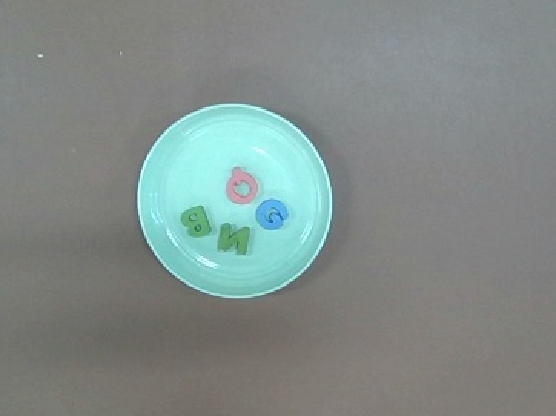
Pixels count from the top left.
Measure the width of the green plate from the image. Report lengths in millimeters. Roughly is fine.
Probably around 197 mm.
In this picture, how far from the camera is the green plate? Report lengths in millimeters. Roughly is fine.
Somewhere near 624 mm.
